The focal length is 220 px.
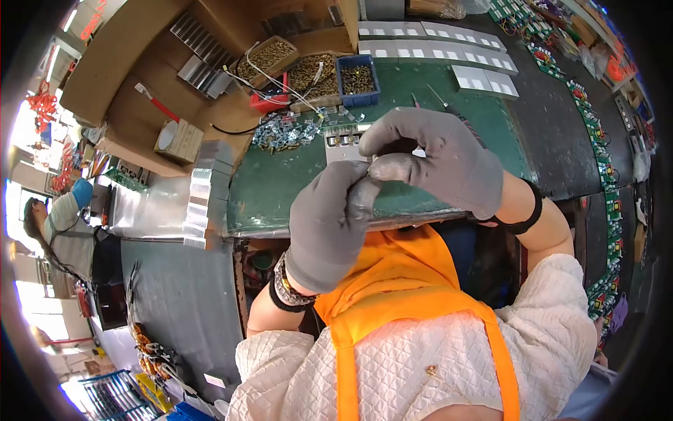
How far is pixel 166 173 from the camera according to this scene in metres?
0.558

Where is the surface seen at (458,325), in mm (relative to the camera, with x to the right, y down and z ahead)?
(140, 141, 189)

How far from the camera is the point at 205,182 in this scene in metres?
0.445

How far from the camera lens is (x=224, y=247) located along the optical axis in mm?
493

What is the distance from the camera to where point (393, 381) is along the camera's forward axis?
145mm

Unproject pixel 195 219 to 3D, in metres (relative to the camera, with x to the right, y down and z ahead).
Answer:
(-0.339, 0.040, 0.437)

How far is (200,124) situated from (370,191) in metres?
0.649

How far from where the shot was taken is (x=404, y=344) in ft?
0.606

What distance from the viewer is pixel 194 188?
0.453 m

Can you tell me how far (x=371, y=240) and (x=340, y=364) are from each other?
0.453 m

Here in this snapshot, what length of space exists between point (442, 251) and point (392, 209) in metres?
0.218

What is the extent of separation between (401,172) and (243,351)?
0.308m

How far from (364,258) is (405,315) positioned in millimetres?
367

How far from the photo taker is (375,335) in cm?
21.0

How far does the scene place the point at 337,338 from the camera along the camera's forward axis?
0.223 meters

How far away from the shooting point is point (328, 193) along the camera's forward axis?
6.62 inches

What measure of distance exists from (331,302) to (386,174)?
0.446 metres

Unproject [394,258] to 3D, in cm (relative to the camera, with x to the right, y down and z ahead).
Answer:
(15.3, 14.7, 54.3)
